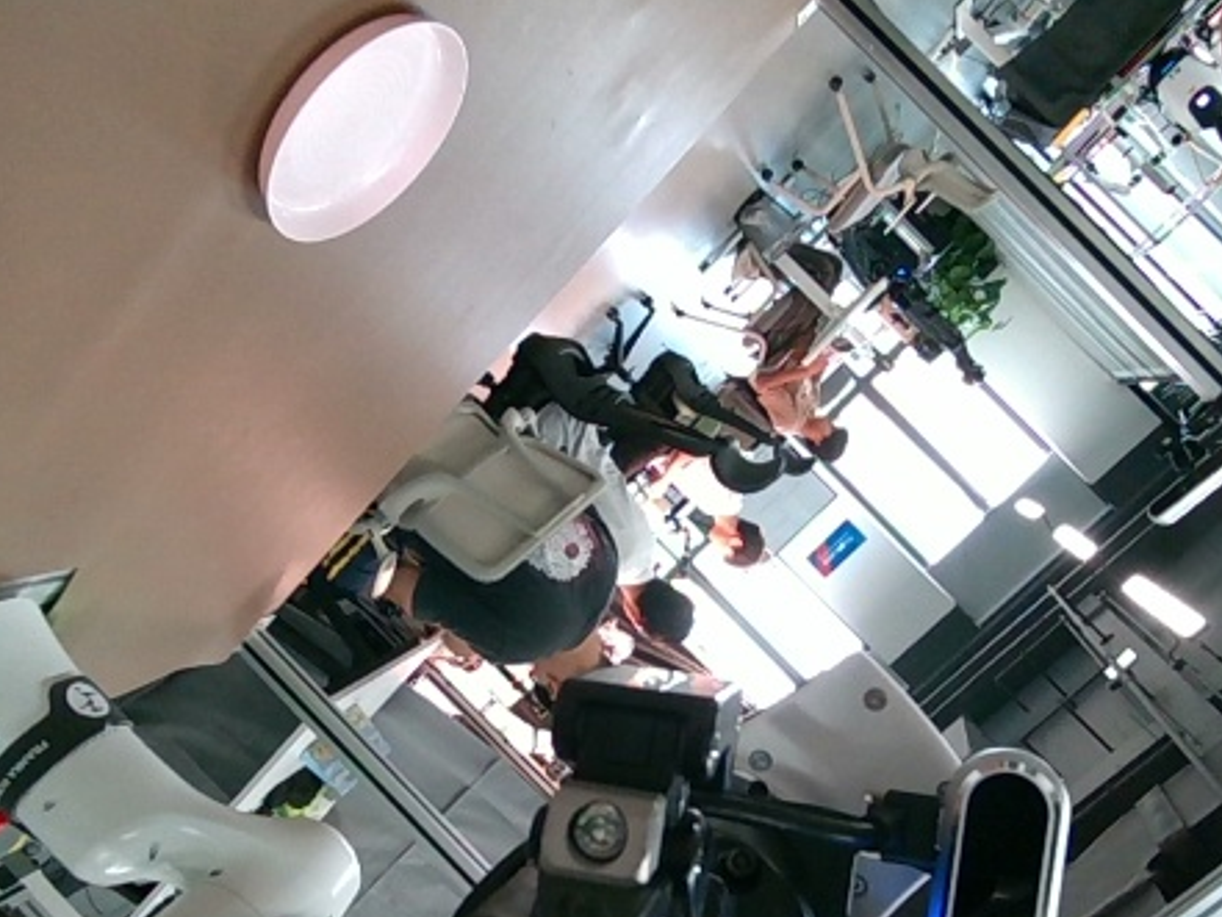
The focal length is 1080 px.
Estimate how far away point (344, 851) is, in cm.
95.4
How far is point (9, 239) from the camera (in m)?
0.59
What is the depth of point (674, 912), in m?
0.17
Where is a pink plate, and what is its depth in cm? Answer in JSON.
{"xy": [364, 120], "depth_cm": 75.3}
